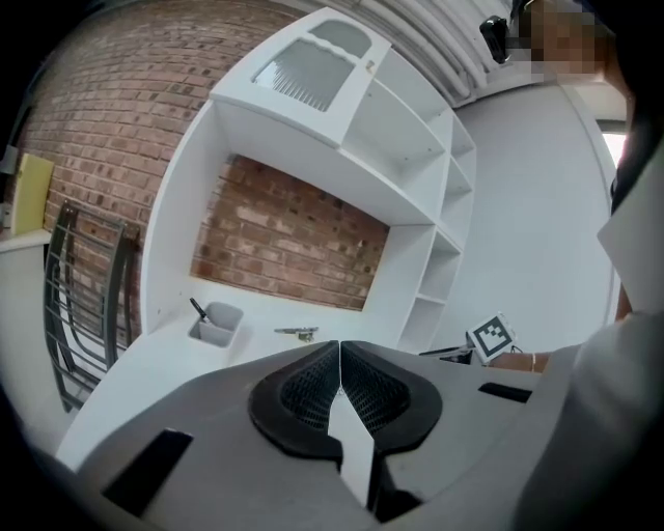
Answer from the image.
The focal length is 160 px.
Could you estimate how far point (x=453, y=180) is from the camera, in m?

0.603

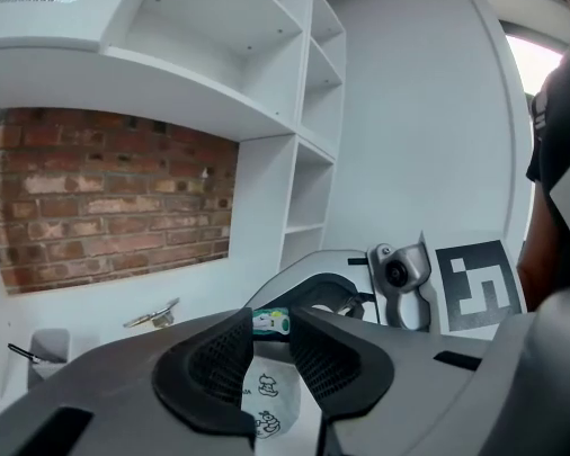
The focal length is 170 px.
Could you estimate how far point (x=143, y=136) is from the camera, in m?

0.347

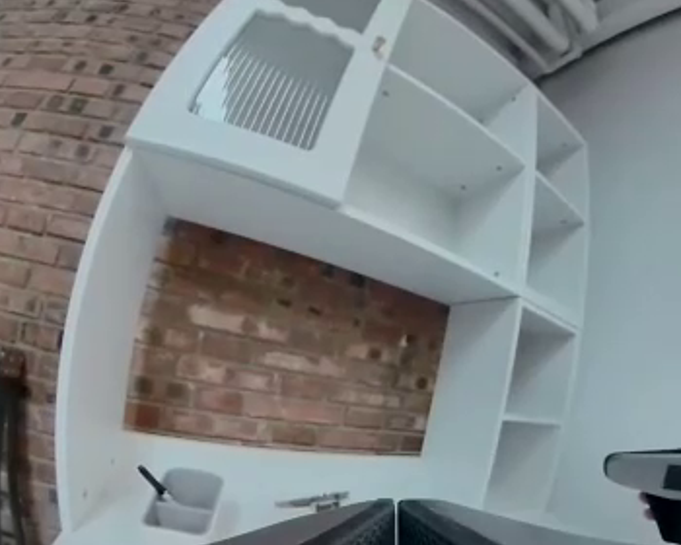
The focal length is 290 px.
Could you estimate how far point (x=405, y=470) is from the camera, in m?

0.608

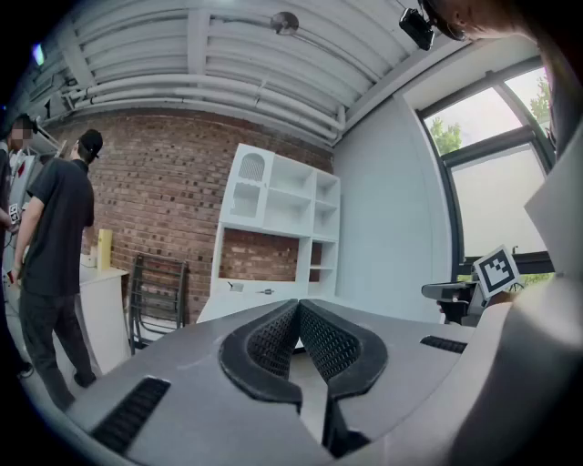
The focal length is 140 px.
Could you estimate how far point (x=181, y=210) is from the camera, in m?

1.004

